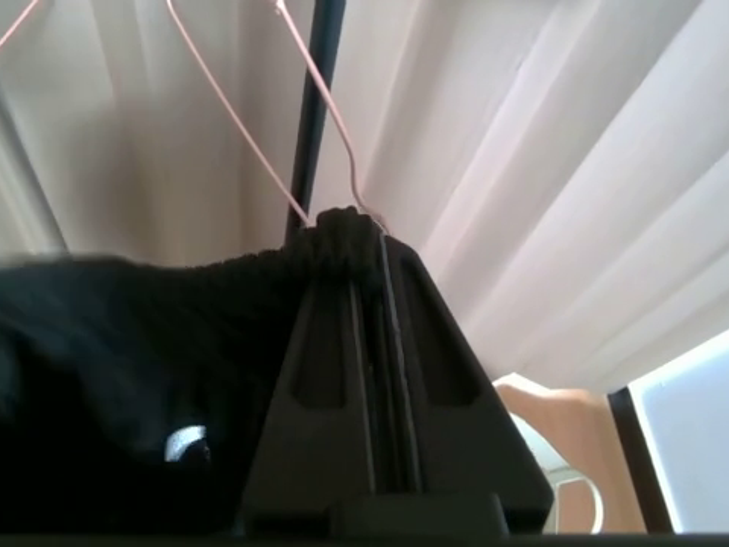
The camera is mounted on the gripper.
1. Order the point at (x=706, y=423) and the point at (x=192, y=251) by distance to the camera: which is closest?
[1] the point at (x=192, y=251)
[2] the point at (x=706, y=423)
[1] the point at (x=192, y=251)
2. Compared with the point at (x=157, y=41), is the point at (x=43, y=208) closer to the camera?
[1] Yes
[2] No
[2] No
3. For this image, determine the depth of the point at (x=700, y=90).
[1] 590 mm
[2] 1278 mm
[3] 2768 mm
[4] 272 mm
[1] 590 mm
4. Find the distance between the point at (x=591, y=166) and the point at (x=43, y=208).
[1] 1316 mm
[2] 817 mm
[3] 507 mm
[2] 817 mm
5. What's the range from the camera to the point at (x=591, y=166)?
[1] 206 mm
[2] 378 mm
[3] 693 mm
[3] 693 mm
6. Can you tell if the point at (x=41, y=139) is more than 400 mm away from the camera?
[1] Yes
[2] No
[1] Yes
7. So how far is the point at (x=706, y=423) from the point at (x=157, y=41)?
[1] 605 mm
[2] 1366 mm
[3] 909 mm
[2] 1366 mm
